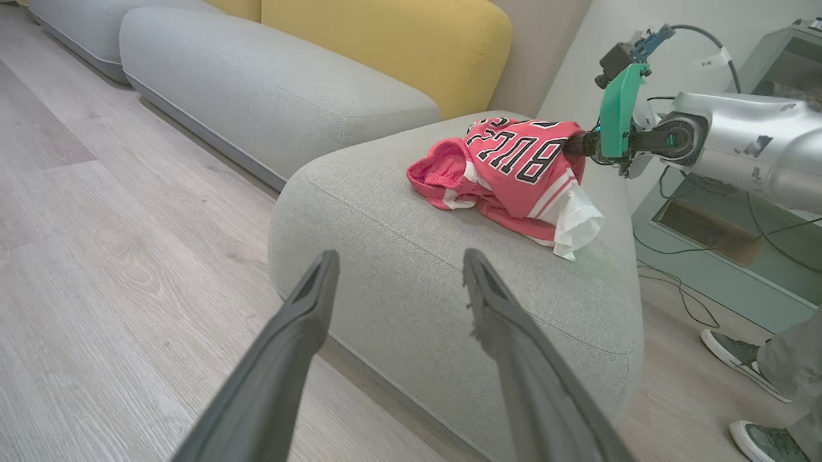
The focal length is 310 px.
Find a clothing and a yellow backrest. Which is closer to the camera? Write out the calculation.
Clothing: pixel (503, 171), depth ≈ 36.8 cm
Yellow backrest: pixel (435, 42), depth ≈ 108.9 cm
Compare the depths: 36.8 < 108.9
Closer to the camera: clothing
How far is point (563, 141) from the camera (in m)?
0.357
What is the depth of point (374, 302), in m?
0.419
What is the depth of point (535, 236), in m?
0.402
